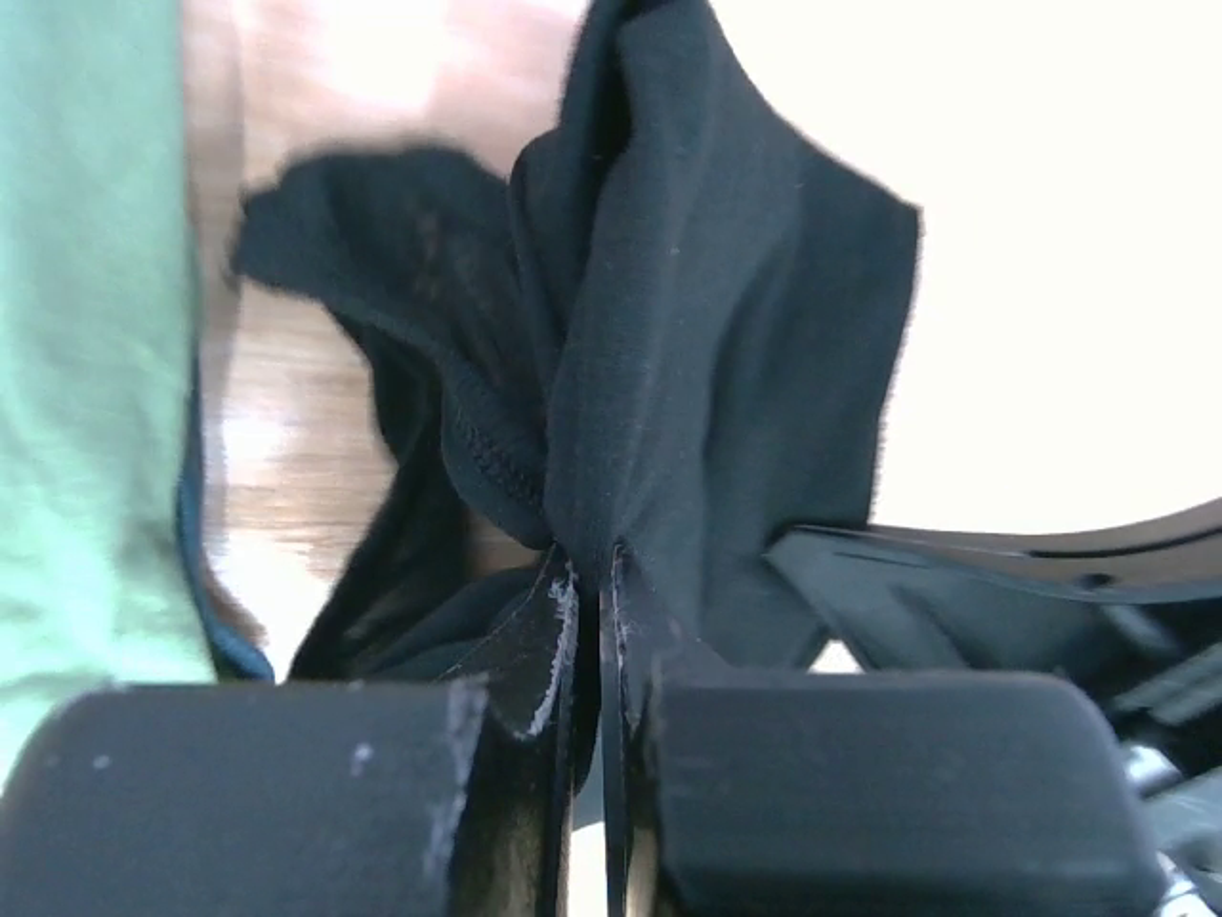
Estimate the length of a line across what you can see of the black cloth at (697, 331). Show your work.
Actual span ≈ 15.8 cm
Edge pixels: (356, 342), (902, 326)
Span in pixels = √((902 − 356)² + (342 − 326)²) = 546 px
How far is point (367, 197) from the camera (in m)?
0.197
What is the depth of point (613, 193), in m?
0.145
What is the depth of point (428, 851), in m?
0.030
